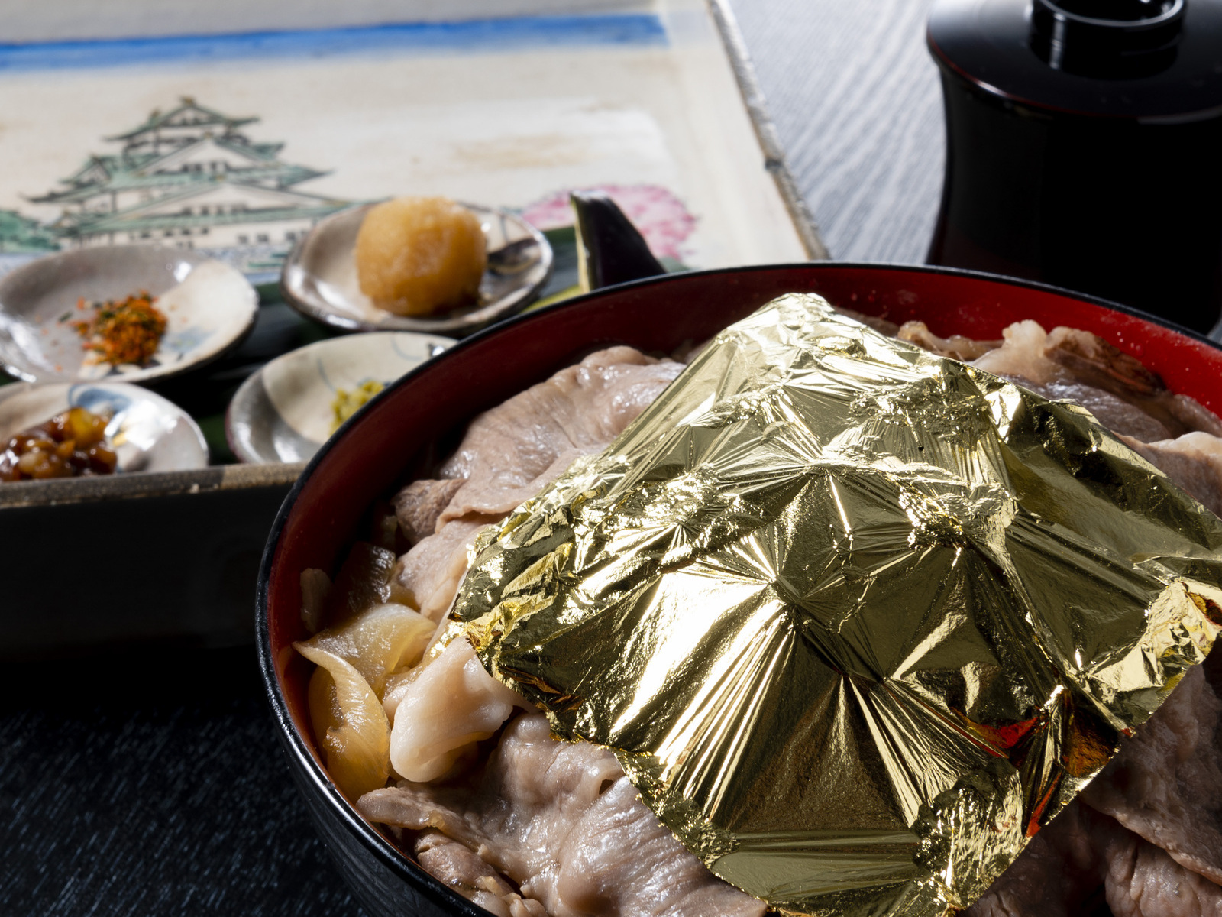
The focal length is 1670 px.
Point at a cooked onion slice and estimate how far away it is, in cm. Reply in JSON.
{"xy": [347, 724], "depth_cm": 29.6}
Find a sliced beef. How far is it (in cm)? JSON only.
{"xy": [551, 428], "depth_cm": 33.0}
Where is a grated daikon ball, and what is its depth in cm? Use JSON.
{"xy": [421, 256], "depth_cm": 46.8}
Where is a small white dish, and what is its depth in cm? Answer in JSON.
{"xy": [356, 312], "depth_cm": 48.3}
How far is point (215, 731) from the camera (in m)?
0.357
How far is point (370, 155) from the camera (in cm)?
53.7
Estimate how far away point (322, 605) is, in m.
0.315
